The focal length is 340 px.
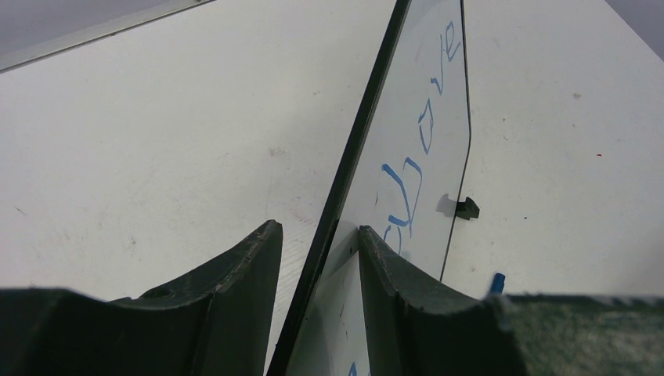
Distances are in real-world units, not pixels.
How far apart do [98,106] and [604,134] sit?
0.700m

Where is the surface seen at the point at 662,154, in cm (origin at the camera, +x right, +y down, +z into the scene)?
(47.9, -5.4, 48.2)

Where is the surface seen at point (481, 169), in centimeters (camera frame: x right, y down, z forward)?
(20.3, -3.0, 45.0)

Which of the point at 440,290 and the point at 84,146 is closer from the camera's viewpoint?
the point at 440,290

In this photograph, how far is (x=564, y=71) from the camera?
514 millimetres

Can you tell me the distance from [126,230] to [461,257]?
0.398m

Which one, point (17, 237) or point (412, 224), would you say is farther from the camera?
point (17, 237)

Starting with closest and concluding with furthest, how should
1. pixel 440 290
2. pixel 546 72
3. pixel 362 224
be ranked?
pixel 440 290 < pixel 362 224 < pixel 546 72

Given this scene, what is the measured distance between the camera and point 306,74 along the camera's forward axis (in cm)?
47.3

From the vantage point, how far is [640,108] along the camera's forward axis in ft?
1.654

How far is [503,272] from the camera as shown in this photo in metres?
0.410

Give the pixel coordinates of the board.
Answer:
[447,173]

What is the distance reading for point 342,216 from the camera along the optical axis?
0.130m

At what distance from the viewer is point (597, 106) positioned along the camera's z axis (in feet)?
1.635

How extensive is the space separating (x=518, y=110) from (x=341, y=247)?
18.21 inches

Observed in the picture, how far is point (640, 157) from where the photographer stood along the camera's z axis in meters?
0.478

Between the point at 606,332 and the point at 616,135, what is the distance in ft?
1.991

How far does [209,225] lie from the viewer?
398 mm
